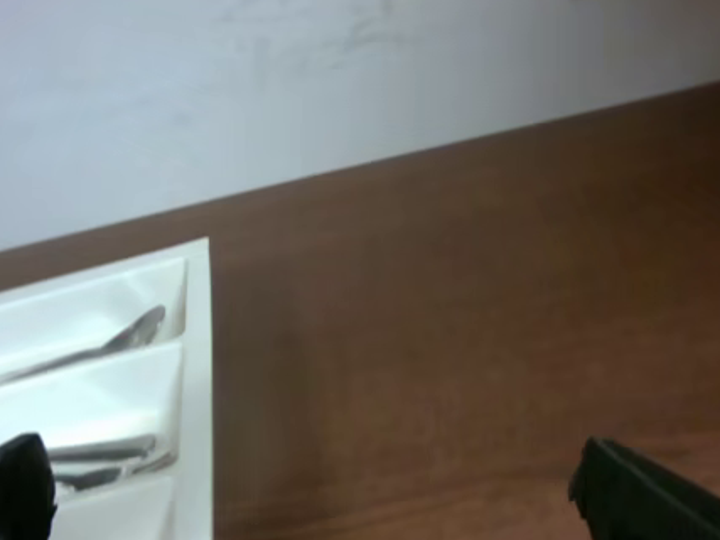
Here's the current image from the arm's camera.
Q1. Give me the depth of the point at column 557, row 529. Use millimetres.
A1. 270 mm

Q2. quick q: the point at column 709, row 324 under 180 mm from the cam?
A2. No

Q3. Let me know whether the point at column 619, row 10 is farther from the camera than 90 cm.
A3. No

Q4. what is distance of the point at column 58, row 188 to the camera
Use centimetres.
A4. 58 cm

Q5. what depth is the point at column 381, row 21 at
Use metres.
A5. 0.55 m

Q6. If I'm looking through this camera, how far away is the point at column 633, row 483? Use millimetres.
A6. 83 mm

